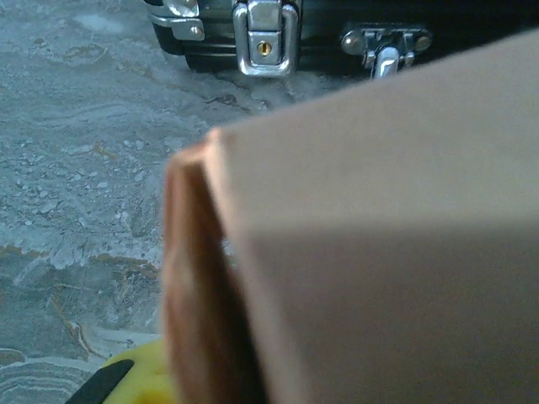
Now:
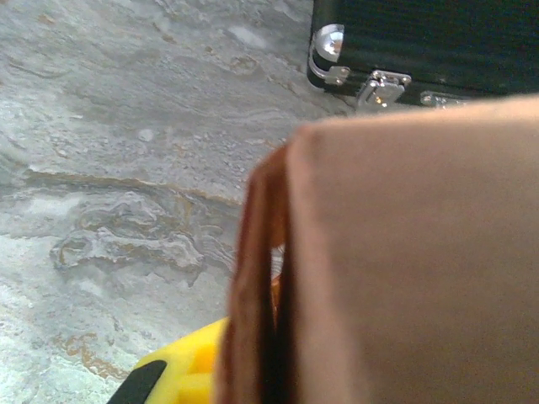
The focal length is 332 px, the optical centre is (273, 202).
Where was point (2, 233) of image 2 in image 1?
out of view
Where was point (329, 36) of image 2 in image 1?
out of view
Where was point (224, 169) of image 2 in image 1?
[12, 196]
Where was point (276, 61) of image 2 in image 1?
[134, 45]
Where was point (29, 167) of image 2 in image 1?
out of view
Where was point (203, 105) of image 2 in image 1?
[7, 107]
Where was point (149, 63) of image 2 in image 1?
out of view
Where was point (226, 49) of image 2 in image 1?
[65, 39]
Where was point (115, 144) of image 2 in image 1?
out of view
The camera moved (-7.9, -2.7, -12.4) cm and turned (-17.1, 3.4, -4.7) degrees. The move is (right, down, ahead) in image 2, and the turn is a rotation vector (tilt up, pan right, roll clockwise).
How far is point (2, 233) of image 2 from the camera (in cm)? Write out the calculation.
Same point in image 1: out of view, so can't triangulate
Depth by eye ≈ 22.9 cm
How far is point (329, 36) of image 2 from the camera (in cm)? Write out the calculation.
Same point in image 1: out of view, so can't triangulate
Depth by eye ≈ 20.1 cm
